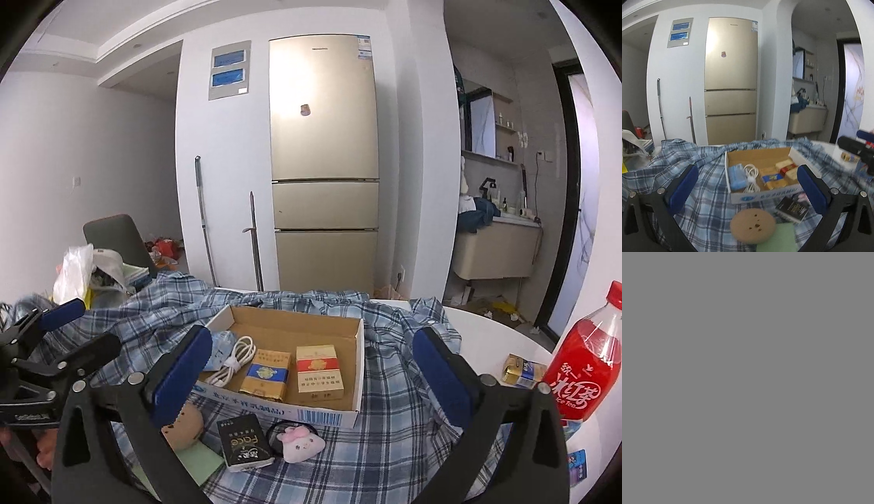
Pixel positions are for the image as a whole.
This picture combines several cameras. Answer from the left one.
Input: which one closer to camera, the surface at [333, 134] or the black pack located at [243, 440]? Reply in plain English.
Output: Of the surface at [333, 134] and the black pack located at [243, 440], the shallower in depth is the black pack located at [243, 440].
Input: depth from camera for the surface at [218, 180]
Reply in plain English.
Output: The estimated depth of the surface at [218, 180] from the camera is 162 centimeters.
Input: Guess how far the surface at [225, 215] is from the lens. Reply in plain English.
Output: The scene depth at the surface at [225, 215] is 171 centimeters.
Input: How far away does the surface at [389, 168] sit from the point where this was shot? Reply in plain English.
Output: Relative to the camera, the surface at [389, 168] sits at a depth of 153 centimeters.
Input: What's the distance from my viewpoint to the surface at [399, 439]? Reply in plain English.
Output: The range from the camera to the surface at [399, 439] is 20 centimeters.
